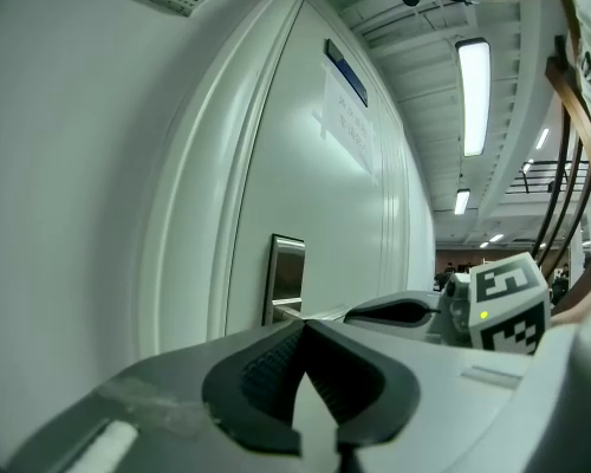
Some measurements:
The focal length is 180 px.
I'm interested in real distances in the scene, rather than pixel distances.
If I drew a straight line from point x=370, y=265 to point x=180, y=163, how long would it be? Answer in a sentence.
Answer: Measured in 3D, the distance from point x=370, y=265 to point x=180, y=163 is 0.567 metres.
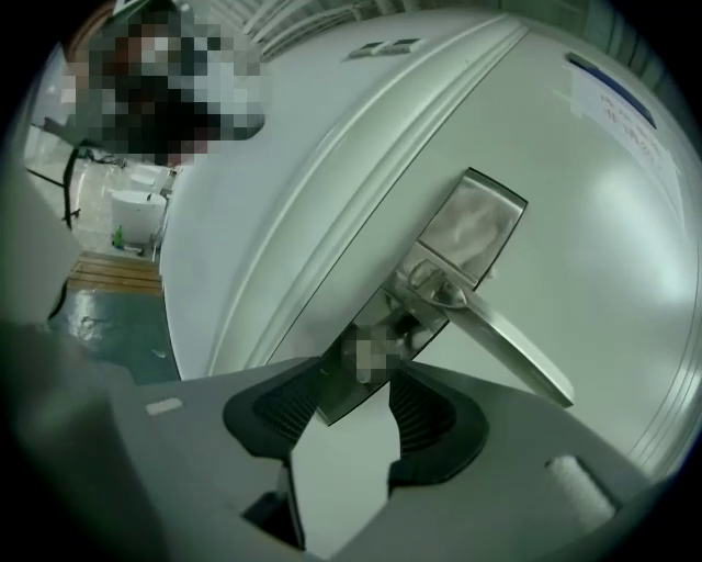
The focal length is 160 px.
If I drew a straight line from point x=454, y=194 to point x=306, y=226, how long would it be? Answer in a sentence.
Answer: Measured in 3D, the distance from point x=454, y=194 to point x=306, y=226 is 0.163 metres.
